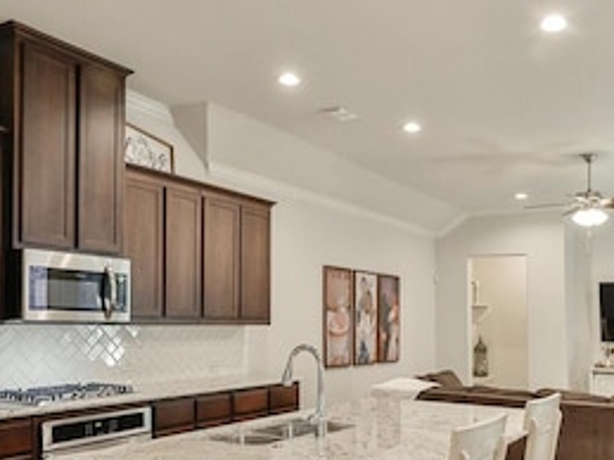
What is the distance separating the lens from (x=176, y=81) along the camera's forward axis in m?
4.69

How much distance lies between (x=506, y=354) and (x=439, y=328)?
1282 mm

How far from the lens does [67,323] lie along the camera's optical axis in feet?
13.8

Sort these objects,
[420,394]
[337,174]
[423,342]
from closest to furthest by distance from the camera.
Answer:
[420,394] → [337,174] → [423,342]

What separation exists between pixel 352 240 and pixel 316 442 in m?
5.06

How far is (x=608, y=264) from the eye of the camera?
8676 millimetres

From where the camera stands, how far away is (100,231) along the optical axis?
426 centimetres

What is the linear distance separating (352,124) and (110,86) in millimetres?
1875

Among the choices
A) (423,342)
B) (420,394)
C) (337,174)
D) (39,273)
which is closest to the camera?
(39,273)

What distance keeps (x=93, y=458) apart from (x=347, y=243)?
542cm

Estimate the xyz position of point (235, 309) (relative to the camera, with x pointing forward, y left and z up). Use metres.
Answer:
(5.43, 0.56, -0.66)

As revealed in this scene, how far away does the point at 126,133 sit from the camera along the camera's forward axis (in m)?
4.81

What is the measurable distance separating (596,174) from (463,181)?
1323mm

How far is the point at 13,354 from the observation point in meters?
4.06

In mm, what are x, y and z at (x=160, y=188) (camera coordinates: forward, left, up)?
(4860, 1020, 264)

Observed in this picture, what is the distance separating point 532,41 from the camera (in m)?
3.80

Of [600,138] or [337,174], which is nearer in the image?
[600,138]

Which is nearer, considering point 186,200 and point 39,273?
point 39,273

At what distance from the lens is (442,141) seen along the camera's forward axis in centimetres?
582

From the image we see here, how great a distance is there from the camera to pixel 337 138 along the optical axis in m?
5.84

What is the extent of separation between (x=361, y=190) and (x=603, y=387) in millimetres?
4126

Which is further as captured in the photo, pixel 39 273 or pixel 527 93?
pixel 527 93

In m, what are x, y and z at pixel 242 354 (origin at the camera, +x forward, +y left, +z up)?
(5.76, 0.54, -1.09)
